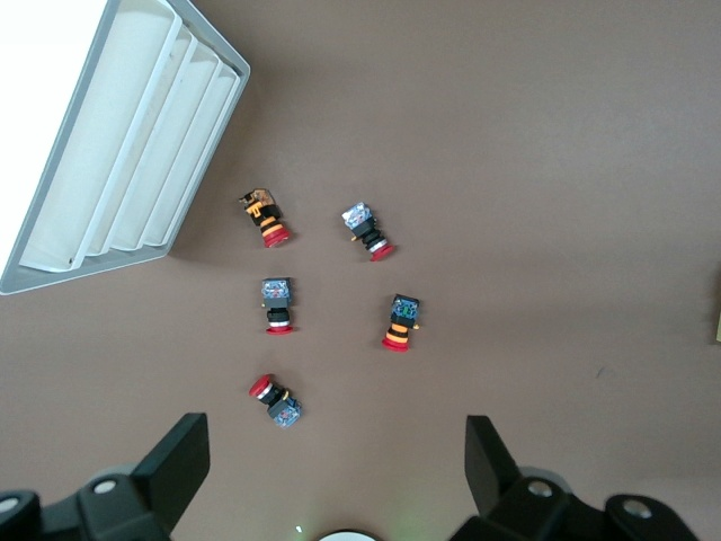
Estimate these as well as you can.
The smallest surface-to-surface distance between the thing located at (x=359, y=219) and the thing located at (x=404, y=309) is 5.3 centimetres.
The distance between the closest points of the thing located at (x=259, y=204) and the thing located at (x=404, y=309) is 16.7 centimetres.
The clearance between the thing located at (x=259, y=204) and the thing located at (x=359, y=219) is 7.5 centimetres.
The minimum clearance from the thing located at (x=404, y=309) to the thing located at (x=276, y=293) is 12.9 centimetres.
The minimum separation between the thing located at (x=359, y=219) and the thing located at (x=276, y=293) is 10.5 centimetres.
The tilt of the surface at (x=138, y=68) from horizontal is 87°.
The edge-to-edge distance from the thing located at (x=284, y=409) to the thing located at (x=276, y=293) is 6.9 centimetres.
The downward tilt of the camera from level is 81°.
